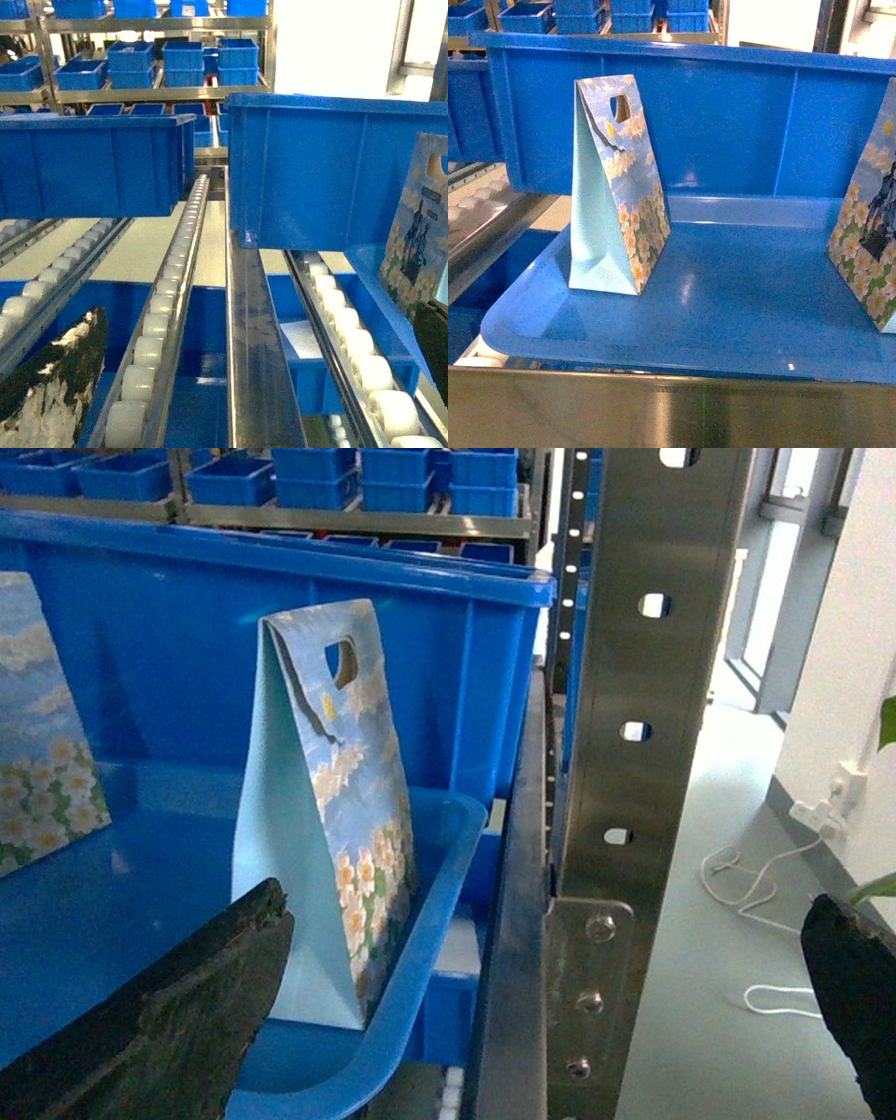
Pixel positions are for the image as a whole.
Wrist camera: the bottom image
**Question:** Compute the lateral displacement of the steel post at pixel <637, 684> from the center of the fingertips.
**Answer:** right 4.3 cm

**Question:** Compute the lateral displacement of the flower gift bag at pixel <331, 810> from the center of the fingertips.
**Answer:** left 7.1 cm

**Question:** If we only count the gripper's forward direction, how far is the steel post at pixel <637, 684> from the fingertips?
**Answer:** around 14.2 cm

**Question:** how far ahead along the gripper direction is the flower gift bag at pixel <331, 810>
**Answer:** around 11.2 cm

